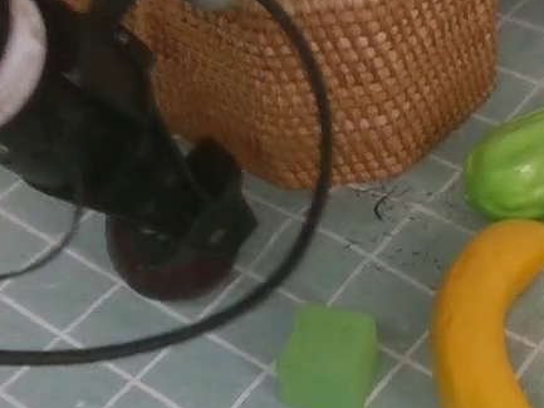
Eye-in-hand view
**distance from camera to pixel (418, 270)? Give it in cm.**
54.9 cm.

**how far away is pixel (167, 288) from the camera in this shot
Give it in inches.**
21.5 in.

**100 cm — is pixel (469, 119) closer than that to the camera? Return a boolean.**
True

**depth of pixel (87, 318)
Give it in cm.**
55.9 cm.

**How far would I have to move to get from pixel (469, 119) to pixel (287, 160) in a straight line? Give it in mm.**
110 mm.

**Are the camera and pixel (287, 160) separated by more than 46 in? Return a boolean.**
False

